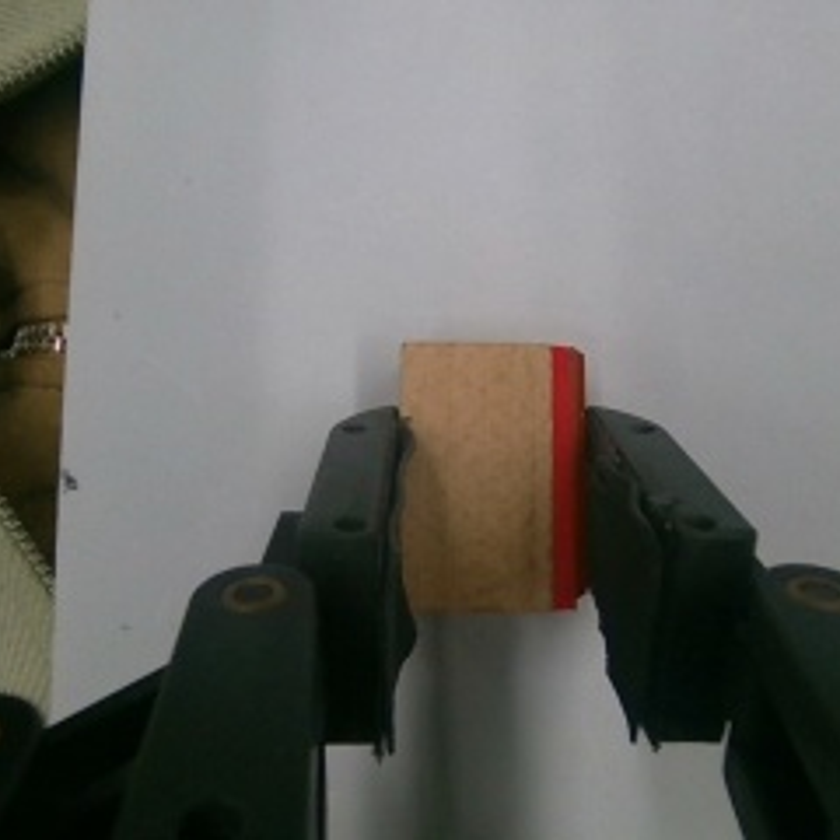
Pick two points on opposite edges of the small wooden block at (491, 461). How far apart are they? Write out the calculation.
Real size ≈ 3.1 cm
Opposite edges: (491, 344), (491, 610)
Size in pixels = 610 - 344 = 266 px
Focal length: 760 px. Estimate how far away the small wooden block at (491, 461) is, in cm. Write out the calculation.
Depth = focal length * real size / size in pixels = 760 * 3.1 / 266 = 8.9 cm
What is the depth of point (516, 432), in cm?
8.8
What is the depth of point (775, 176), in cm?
11.9
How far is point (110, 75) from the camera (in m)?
0.123
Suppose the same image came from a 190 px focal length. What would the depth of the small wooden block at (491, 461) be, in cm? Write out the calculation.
Depth = focal length * real size / size in pixels = 190 * 3.1 / 266 = 2.2 cm
